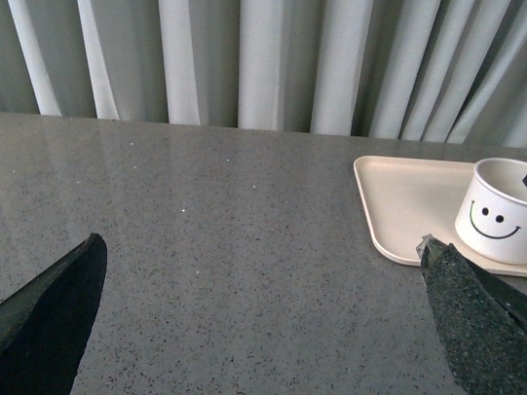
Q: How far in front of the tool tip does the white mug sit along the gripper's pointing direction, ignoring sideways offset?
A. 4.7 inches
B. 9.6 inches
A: B. 9.6 inches
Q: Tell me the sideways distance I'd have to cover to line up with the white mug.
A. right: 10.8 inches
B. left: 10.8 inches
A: A. right: 10.8 inches
